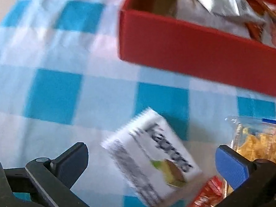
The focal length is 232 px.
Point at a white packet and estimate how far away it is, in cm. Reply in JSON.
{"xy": [152, 159], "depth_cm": 18.7}
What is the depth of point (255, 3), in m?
0.321
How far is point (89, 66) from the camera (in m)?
0.237
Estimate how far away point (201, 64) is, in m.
0.226
